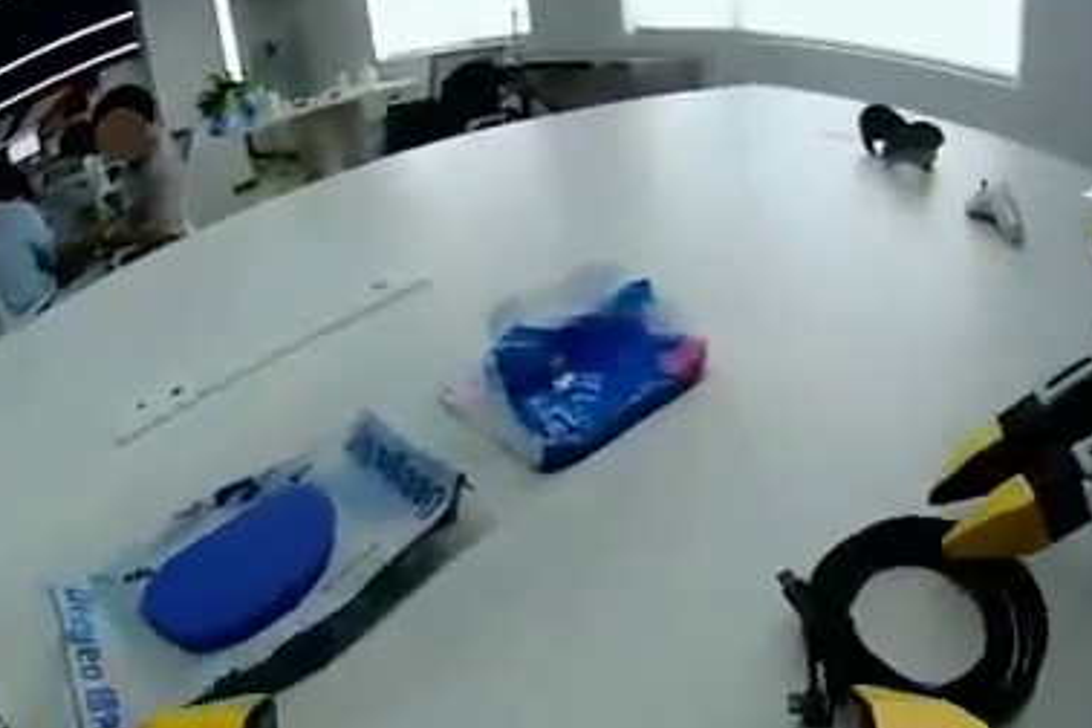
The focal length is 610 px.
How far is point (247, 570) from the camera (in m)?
0.252
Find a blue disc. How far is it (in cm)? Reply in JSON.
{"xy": [244, 579], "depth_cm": 24.8}
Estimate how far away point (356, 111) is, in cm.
279.1
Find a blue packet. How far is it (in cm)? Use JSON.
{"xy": [582, 371], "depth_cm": 34.6}
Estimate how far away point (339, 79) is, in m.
2.941
